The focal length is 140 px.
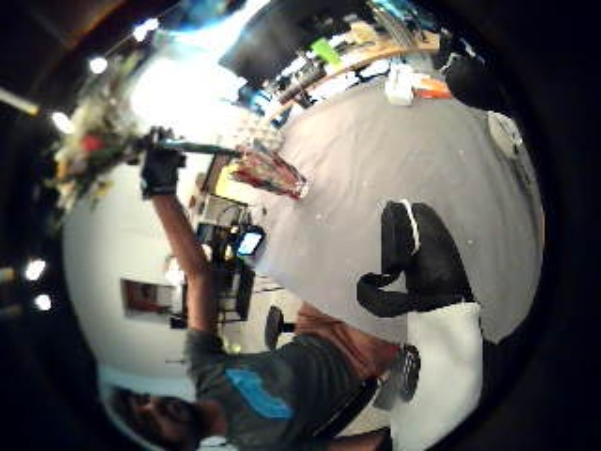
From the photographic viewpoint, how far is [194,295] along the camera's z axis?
374 mm

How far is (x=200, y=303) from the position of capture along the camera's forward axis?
369mm

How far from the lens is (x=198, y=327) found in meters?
0.34
